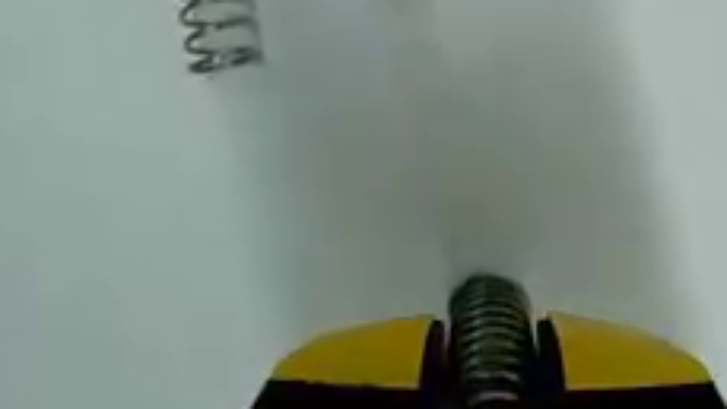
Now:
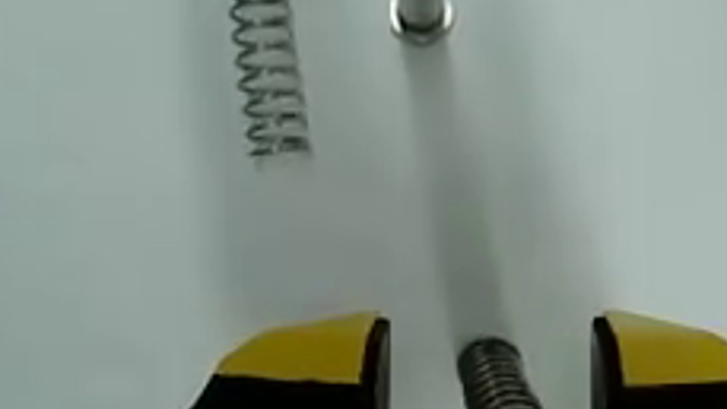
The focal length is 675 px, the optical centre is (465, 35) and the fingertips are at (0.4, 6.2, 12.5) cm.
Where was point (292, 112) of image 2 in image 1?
[239, 16]
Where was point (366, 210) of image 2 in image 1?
[333, 128]
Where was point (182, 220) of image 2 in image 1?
[133, 154]
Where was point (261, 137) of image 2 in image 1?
[201, 48]
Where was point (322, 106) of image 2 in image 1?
[275, 8]
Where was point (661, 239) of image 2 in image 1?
[685, 143]
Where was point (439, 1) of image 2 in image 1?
out of view
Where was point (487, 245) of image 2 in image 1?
[474, 161]
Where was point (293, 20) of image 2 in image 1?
out of view
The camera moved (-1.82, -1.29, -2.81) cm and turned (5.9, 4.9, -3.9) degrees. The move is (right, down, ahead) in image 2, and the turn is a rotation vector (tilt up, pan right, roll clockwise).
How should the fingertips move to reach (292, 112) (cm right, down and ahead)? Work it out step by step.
In image 1: (239, 16)
Lens distortion: small
With the camera's turn undone = (239, 16) rotated by (-5.9, -4.9, 3.9) degrees = (172, 68)
Disparity in x = 172 - 292 = -120 px
Pixels from centre = 172 - 465 = -293 px
Depth = (focal length * move right - pixels from centre * move ahead) / disparity = (675 * (-1.82) - (-293) * (-2.81)) / (-120) = (-1228.5 - 823.33) / (-120) = -2051.83 / (-120) = 17.1 cm
Right of the camera = (x - centre x) * depth / focal length = (292 - 465) * 17.1 / 675 = -4.4 cm
Down from the camera = (y - centre y) * depth / focal length = (112 - 35) * 17.1 / 675 = 2.0 cm
From the fingertips = (right, down, depth) - fingertips = (-4.4, 2.0, 17.1) - (0.4, 6.2, 12.5) = (-4.8, -4.2, 4.6) cm
Is that point where the fingertips would close? no
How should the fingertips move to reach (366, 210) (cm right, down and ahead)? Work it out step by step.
In image 1: (333, 128)
Lens distortion: small
With the camera's turn undone = (333, 128) rotated by (-5.9, -4.9, 3.9) degrees = (260, 191)
Disparity in x = 260 - 366 = -106 px
Pixels from centre = 260 - 465 = -205 px
Depth = (focal length * move right - pixels from centre * move ahead) / disparity = (675 * (-1.82) - (-205) * (-2.81)) / (-106) = (-1228.5 - 576.05) / (-106) = -1804.55 / (-106) = 17.0 cm
Right of the camera ~ -2.6 cm
Down from the camera ~ 4.6 cm
From the fingertips = (right, down, depth) - fingertips = (-2.6, 4.6, 17.0) - (0.4, 6.2, 12.5) = (-3.0, -1.6, 4.5) cm
Is that point where the fingertips would close? no
